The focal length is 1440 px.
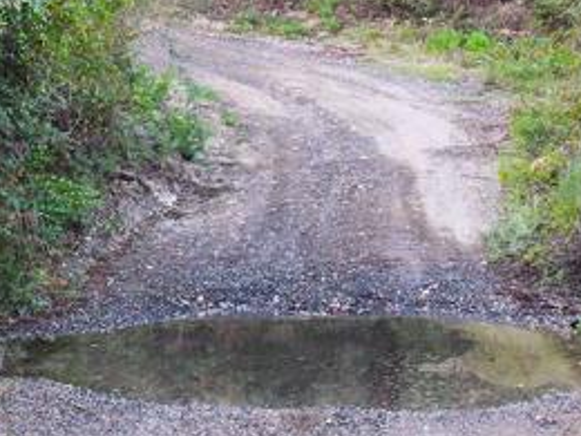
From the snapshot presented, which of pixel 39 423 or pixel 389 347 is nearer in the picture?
pixel 39 423

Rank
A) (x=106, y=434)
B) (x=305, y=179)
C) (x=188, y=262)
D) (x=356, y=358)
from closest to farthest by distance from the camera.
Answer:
(x=106, y=434)
(x=356, y=358)
(x=188, y=262)
(x=305, y=179)

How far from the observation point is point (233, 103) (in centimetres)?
2266

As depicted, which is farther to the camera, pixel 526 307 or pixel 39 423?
pixel 526 307

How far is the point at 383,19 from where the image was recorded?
28.2 meters

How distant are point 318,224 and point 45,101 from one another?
4087mm

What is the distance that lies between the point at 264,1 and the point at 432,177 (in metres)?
12.0

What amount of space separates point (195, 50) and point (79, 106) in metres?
10.6

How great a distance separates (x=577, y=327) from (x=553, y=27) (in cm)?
1407

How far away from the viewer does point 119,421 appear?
35.2 feet

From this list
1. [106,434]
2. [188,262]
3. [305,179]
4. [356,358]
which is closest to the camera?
[106,434]

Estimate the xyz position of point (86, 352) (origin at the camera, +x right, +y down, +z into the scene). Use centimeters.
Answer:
(-183, 120, 1294)

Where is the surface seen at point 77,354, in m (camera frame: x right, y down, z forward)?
(-1.90, 1.21, 12.87)

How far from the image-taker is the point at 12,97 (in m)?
13.0

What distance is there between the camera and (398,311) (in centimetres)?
1410

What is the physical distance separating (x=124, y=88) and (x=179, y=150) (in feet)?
7.15

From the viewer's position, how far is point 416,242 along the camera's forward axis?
53.1ft

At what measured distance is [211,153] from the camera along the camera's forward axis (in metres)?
20.0

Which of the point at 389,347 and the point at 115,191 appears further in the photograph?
the point at 115,191

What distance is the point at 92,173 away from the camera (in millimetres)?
17018

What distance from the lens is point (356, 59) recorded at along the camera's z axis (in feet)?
86.1

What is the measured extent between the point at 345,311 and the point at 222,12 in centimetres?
1666

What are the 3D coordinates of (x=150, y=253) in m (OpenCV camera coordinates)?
(-1.56, 0.40, 16.14)
